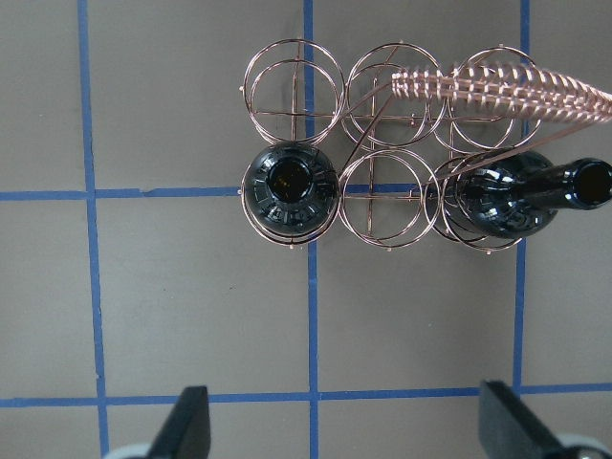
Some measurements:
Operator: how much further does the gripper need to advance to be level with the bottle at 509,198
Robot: 16.6cm.
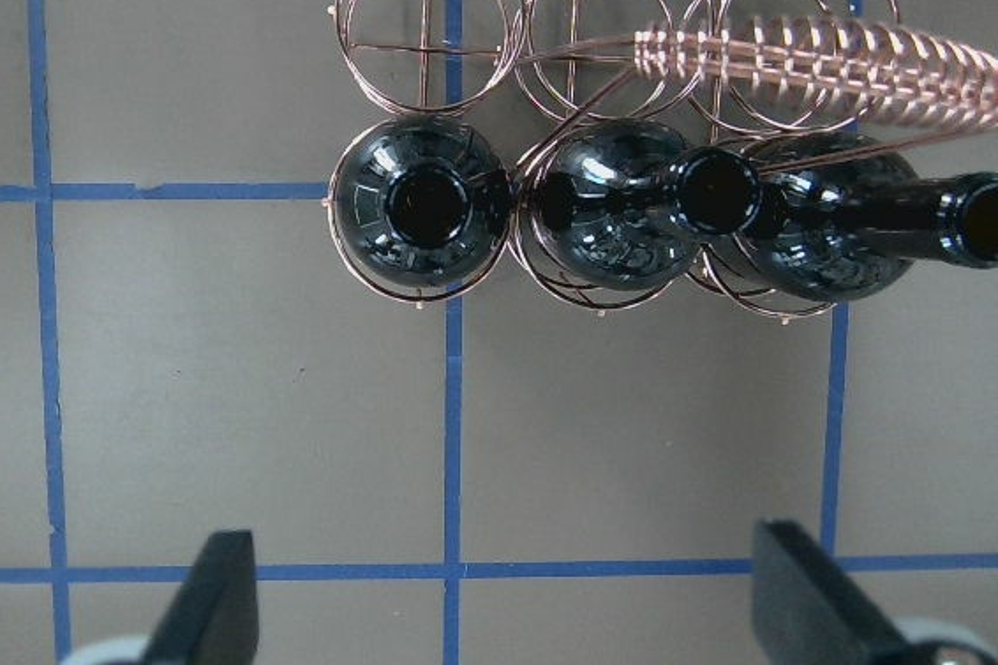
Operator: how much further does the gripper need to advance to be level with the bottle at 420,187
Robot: 8.1cm.
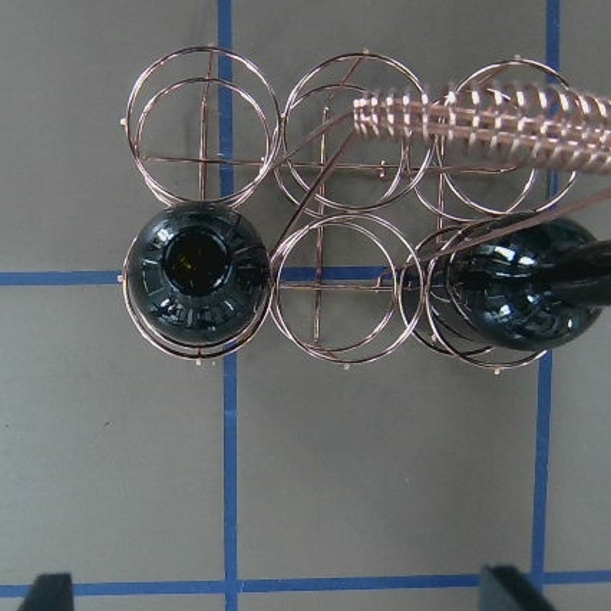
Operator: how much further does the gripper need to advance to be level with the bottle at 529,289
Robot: 15.9cm.
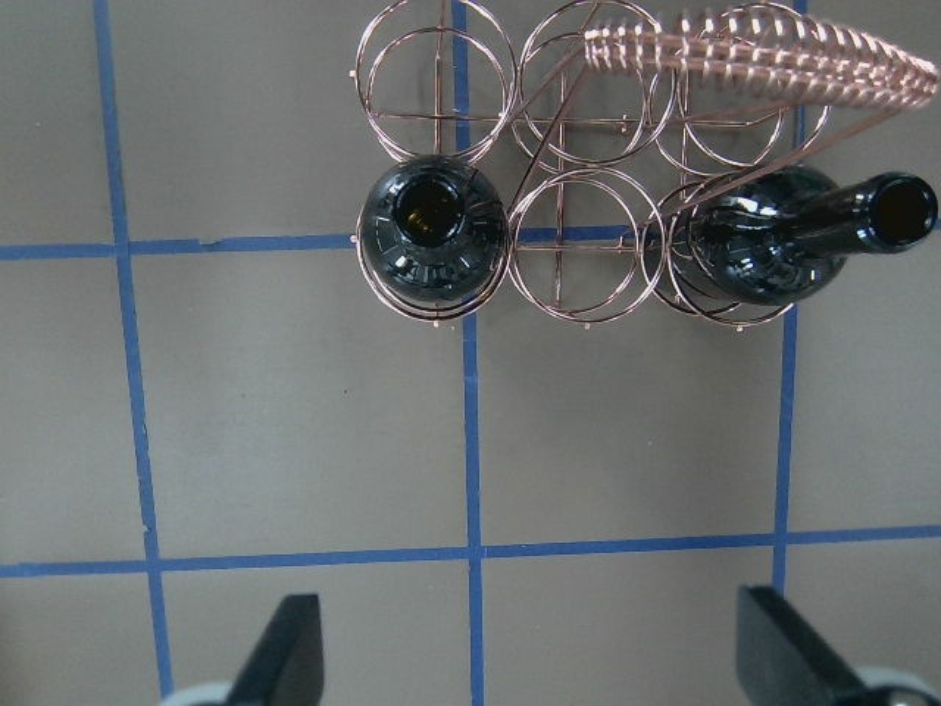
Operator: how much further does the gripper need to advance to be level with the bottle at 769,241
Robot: 16.6cm.
